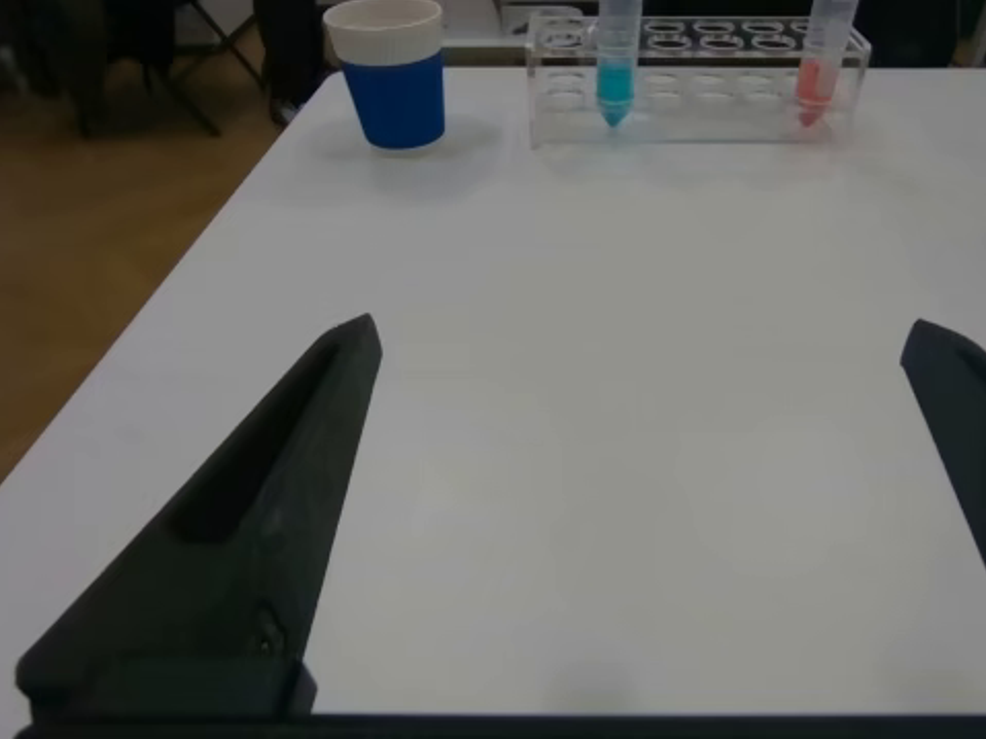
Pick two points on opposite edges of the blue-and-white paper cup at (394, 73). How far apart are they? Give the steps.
Physical size ~ 6.2 cm
Endpoints: (346, 75), (440, 72)
Size in pixels = sqrt((440 - 346)**2 + (75 - 72)**2) = 94 px
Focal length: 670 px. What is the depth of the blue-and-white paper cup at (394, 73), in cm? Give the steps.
Depth = focal length * physical size / size in pixels = 670 * 6.2 / 94 = 44.2 cm
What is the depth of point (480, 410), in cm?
30.0
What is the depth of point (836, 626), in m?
0.227
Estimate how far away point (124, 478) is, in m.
0.272
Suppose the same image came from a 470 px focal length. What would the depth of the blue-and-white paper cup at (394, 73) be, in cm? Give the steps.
Depth = focal length * physical size / size in pixels = 470 * 6.2 / 94 = 31.0 cm
